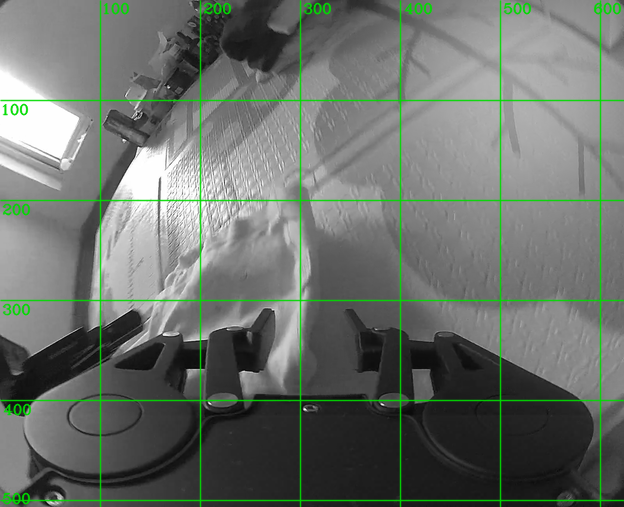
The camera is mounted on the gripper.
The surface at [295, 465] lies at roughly 4cm from the camera.
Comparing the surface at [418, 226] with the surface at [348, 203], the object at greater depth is the surface at [348, 203].
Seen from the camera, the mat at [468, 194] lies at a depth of 18cm.
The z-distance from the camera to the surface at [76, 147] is 124cm.
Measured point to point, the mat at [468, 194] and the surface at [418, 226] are 4cm apart.
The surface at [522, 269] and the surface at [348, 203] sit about 14cm from each other.
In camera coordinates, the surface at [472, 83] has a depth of 19cm.
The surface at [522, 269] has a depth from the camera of 15cm.
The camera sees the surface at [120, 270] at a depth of 49cm.
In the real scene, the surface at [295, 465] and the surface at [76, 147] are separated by 194cm, point to point.
